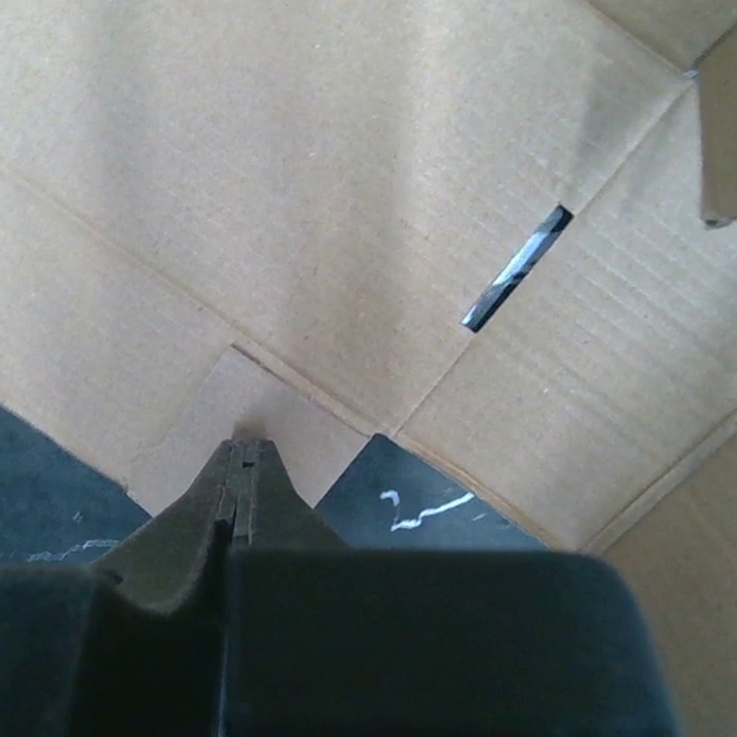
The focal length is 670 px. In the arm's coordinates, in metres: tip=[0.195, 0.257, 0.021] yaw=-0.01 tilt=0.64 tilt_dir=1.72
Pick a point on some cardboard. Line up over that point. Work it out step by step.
Cardboard: at (122, 192)
Going straight down, the gripper lands at: (248, 444)
Error right in the picture ≈ -0.027 m
Error up in the picture ≈ 0.057 m
Picture right, in the arm's axes = (cos(yaw), sin(yaw)) = (cos(-0.01), sin(-0.01)) = (1.000, -0.010)
Picture up, in the arm's axes = (-sin(yaw), cos(yaw)) = (0.010, 1.000)
Move = error right · picture right + error up · picture up = -0.027 · (1.000, -0.010) + 0.057 · (0.010, 1.000) = (-0.026, 0.057) m
Goal = tip + move = (0.195, 0.257) + (-0.026, 0.057) = (0.169, 0.314) m
Length of the move = √((-0.026)² + 0.057²) = 0.063 m
Lined up to begin with (within 0.02 m)? 0.063 ≥ 0.02, so no
